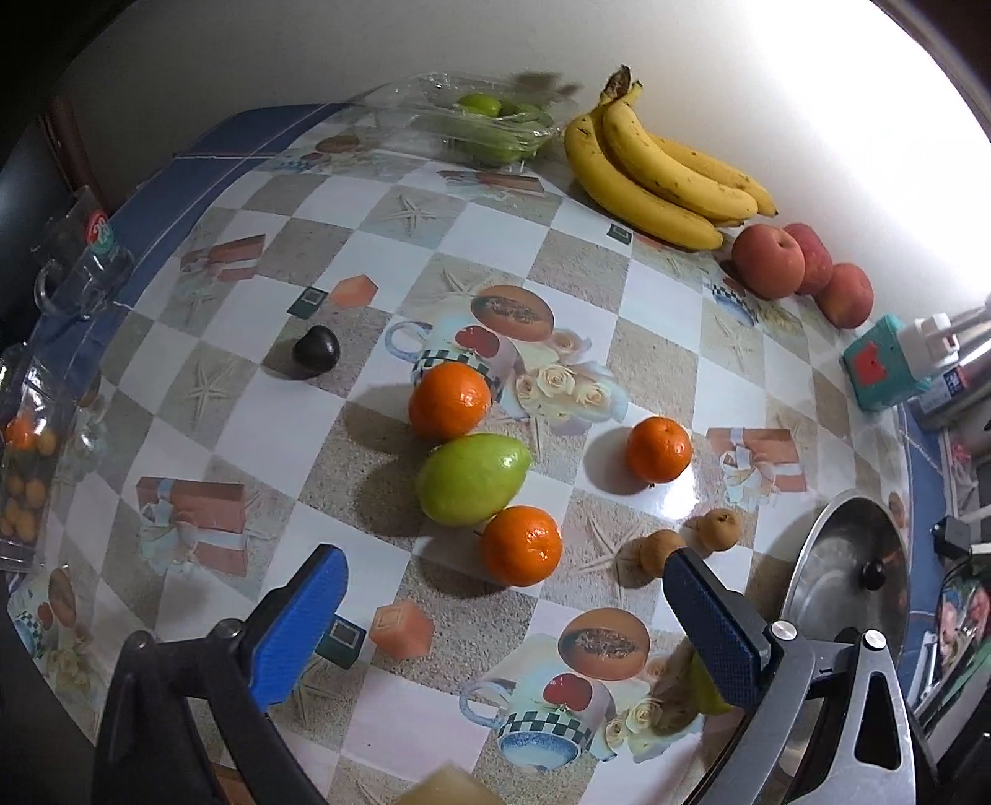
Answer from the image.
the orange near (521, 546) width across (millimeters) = 36
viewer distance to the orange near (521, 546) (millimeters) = 155
